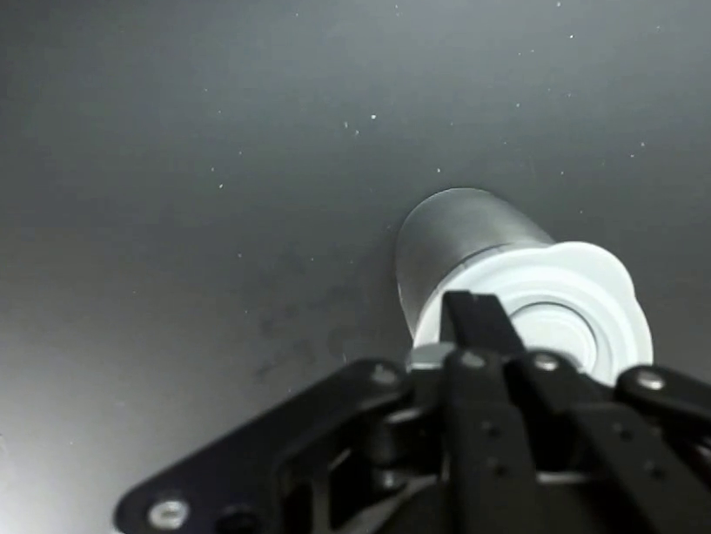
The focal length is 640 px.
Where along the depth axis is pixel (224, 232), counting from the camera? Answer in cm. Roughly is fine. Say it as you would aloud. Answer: Forty-seven centimetres
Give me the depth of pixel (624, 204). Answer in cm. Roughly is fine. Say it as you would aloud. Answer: Forty-five centimetres
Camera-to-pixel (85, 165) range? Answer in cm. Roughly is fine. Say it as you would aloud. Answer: Forty-seven centimetres
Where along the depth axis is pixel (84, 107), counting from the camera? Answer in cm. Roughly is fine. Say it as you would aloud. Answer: Forty-six centimetres
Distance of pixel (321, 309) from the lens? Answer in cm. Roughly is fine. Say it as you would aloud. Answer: Forty-eight centimetres
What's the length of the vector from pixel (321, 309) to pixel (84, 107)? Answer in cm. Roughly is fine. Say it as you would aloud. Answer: Twenty-two centimetres
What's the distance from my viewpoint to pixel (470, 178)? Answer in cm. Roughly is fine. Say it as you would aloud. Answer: Forty-five centimetres
